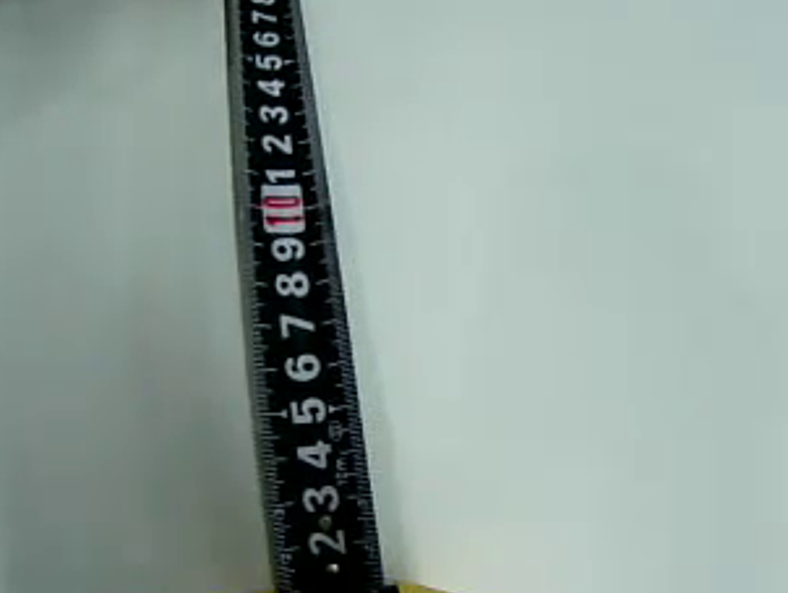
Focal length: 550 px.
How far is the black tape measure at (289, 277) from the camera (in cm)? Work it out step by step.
Real size: about 2.3 cm
Edge pixels: (243, 284), (339, 271)
Size in pixels = sqrt((339 - 243)^2 + (284 - 271)^2) = 97 px
Depth = focal length * real size / size in pixels = 550 * 2.3 / 97 = 13.0 cm
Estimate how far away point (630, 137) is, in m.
0.15
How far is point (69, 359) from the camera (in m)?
0.14
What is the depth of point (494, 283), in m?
0.14
